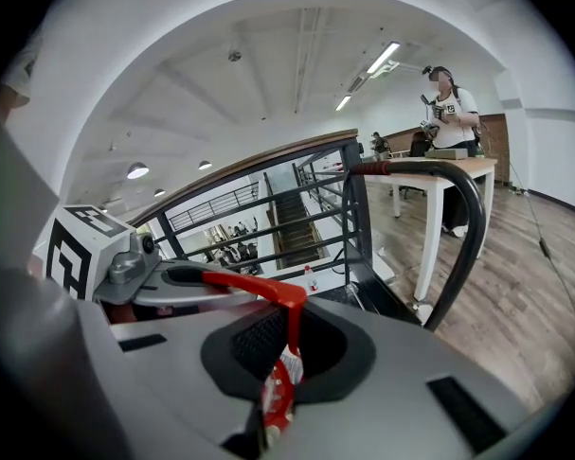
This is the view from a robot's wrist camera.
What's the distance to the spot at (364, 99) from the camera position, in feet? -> 12.7
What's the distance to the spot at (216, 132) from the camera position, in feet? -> 16.1
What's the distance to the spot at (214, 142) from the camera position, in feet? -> 16.8
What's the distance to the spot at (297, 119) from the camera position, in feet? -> 16.6
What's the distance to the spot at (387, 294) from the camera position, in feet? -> 1.0
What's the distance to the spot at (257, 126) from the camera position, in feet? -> 16.5
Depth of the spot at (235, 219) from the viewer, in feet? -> 23.3
